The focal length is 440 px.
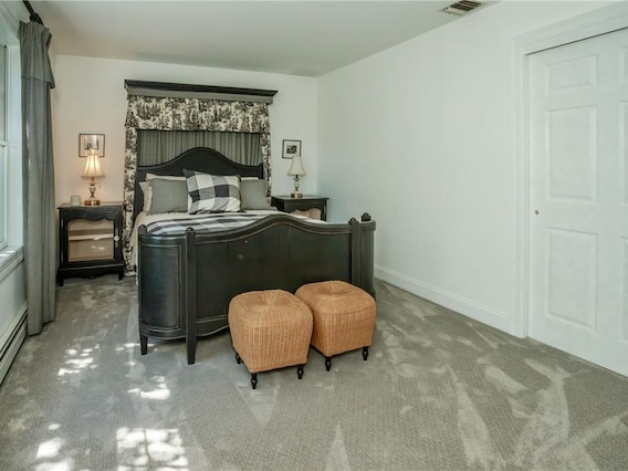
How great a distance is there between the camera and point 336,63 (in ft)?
16.8

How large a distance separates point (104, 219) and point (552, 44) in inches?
167

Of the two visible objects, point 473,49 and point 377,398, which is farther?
point 473,49

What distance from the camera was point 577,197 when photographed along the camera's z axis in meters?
2.82

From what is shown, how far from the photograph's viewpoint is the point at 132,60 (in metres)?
5.00

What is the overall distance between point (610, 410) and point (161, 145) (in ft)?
15.6

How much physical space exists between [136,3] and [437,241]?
3.08 metres

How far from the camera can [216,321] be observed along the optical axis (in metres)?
2.83

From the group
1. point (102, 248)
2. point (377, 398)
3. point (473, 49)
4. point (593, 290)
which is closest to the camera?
point (377, 398)

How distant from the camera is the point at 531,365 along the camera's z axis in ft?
8.87

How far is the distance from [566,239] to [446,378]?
1.25 metres

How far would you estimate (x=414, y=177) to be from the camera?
4.22m

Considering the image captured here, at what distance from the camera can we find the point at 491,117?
3.31 metres

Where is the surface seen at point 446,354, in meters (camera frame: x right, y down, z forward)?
(0.85, 0.77, 2.87)

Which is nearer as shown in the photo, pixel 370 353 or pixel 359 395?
pixel 359 395

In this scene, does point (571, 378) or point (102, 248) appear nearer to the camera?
point (571, 378)

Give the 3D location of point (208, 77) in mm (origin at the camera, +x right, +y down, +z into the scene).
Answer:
(-1279, -1907, 5366)

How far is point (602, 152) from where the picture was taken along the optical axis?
267 centimetres

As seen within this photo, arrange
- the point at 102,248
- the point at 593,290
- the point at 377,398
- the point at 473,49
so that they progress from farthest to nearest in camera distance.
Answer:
the point at 102,248 → the point at 473,49 → the point at 593,290 → the point at 377,398

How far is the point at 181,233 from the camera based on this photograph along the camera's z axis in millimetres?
2775

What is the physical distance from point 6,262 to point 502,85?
3.54 metres

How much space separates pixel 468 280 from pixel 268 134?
10.4 ft

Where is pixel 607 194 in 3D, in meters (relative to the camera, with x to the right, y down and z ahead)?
(1.74, -0.25, 2.65)
